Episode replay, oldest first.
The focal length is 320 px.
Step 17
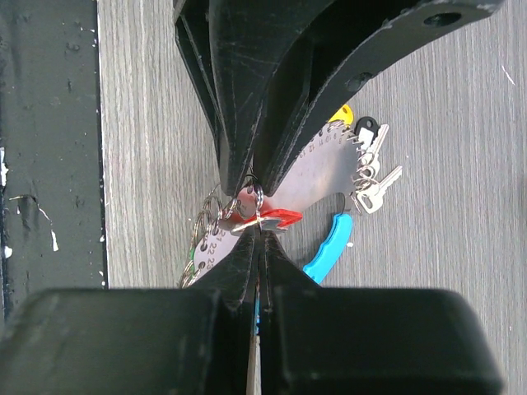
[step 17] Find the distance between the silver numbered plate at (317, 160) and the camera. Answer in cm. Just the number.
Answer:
19.8
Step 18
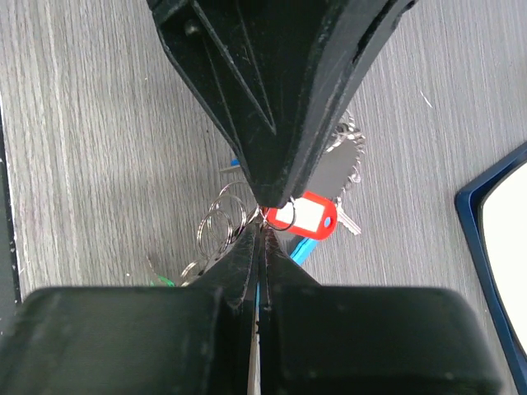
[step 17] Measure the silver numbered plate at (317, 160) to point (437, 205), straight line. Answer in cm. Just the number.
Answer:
16.5
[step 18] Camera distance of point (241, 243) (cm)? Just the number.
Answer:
11.9
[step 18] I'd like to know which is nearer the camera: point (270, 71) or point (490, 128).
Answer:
point (270, 71)
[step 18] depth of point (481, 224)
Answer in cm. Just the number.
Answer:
33.9
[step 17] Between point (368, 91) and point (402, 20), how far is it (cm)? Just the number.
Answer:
22.0
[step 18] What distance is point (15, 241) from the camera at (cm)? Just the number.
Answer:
18.4
